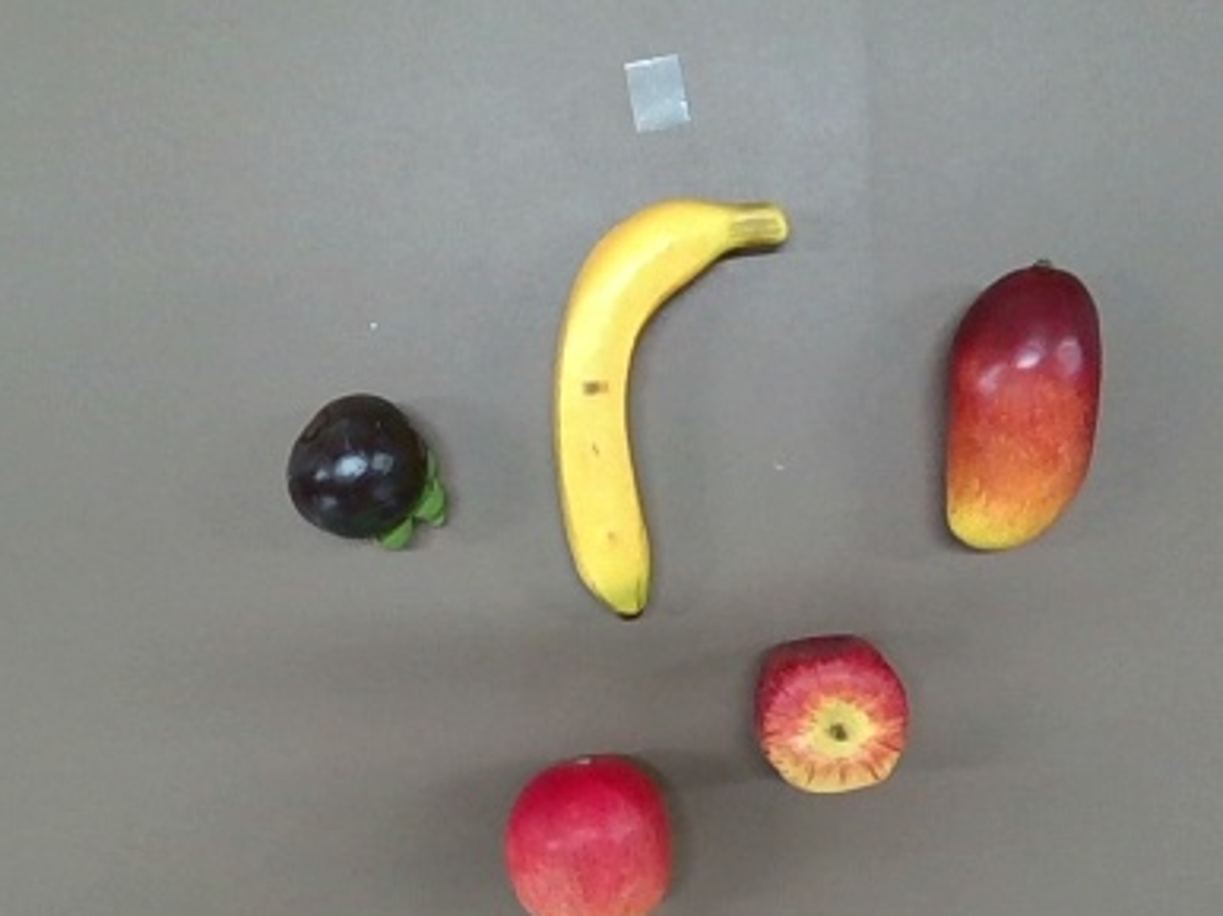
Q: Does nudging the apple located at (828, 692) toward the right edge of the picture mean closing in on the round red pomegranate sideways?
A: No
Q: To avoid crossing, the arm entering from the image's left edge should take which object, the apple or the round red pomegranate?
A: The round red pomegranate
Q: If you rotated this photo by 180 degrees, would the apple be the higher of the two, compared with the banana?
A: Yes
